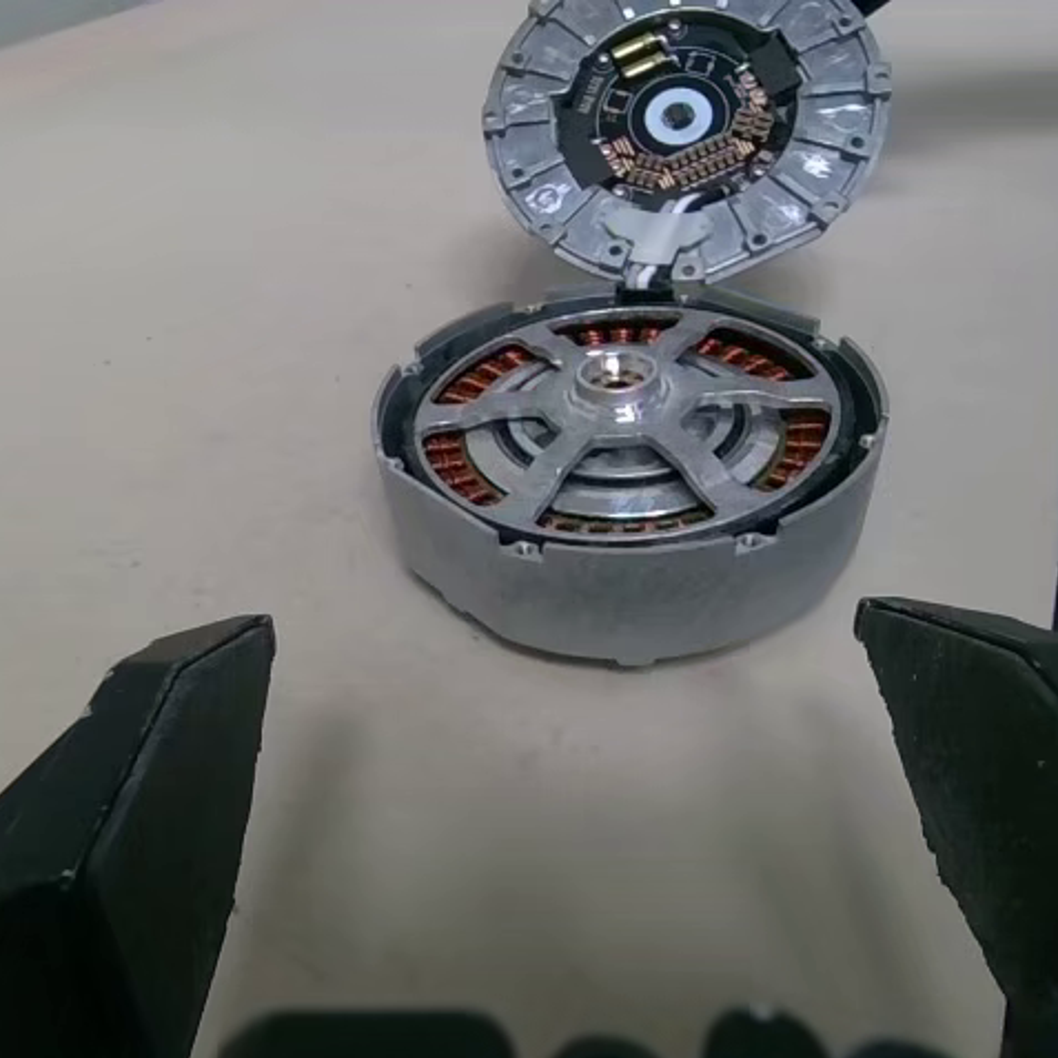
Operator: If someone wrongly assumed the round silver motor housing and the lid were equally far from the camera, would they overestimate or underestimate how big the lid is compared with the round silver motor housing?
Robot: Underestimate.
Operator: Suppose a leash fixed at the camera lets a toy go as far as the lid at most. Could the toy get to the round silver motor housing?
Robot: Yes.
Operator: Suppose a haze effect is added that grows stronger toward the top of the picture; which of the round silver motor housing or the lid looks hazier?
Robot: The lid.
